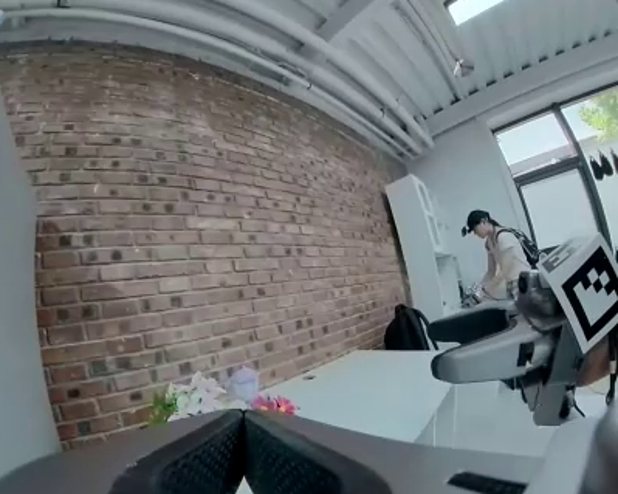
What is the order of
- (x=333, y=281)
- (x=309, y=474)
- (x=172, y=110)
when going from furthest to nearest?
1. (x=333, y=281)
2. (x=172, y=110)
3. (x=309, y=474)

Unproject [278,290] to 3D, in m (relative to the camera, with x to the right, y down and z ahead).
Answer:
(-0.134, 0.191, 1.030)

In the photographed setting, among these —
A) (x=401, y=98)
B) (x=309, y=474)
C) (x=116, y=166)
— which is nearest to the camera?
(x=309, y=474)

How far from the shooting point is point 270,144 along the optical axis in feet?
4.293

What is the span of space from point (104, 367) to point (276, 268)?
0.788m

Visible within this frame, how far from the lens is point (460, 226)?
279.1 centimetres

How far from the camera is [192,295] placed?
2.433ft

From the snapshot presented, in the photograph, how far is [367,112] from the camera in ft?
6.828

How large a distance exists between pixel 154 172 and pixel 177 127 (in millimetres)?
283

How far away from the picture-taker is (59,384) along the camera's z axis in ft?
1.131

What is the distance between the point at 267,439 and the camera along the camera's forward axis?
0.238 feet

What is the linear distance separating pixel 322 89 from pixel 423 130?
1450 millimetres

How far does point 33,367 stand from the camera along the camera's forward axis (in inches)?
9.80

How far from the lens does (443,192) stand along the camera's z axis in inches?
115.56

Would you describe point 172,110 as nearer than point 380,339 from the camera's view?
Yes

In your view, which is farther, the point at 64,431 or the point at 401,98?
the point at 401,98

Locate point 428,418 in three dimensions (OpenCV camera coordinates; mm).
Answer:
(329, 410, 497)

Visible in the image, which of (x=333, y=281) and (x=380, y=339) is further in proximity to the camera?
(x=380, y=339)

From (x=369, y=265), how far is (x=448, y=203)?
6.219ft

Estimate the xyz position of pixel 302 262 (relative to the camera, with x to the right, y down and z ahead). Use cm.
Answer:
(-2.9, 7.6, 119.9)

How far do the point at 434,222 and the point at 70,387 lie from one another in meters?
2.573

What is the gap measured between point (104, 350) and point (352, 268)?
4.468ft

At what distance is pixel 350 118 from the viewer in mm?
2147
